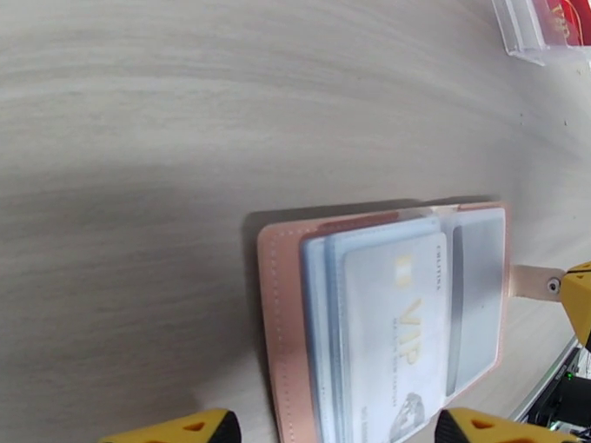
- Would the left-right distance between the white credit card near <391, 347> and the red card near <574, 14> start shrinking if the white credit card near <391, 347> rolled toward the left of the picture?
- no
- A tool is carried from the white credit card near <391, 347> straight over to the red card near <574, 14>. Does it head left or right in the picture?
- right
